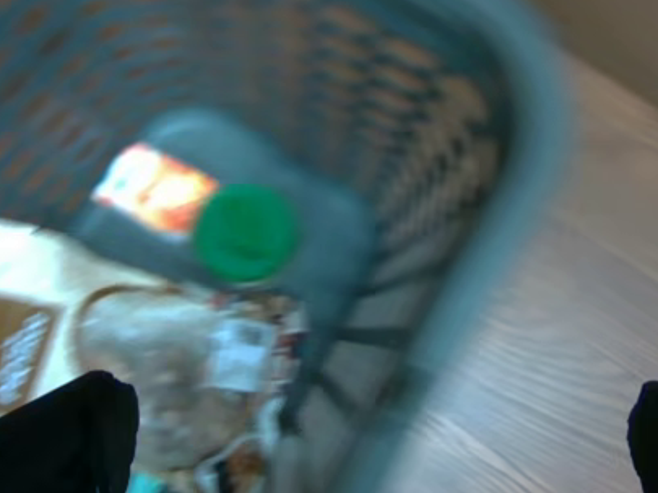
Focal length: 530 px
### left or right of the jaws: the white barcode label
Left

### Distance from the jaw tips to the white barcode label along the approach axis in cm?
23.3cm

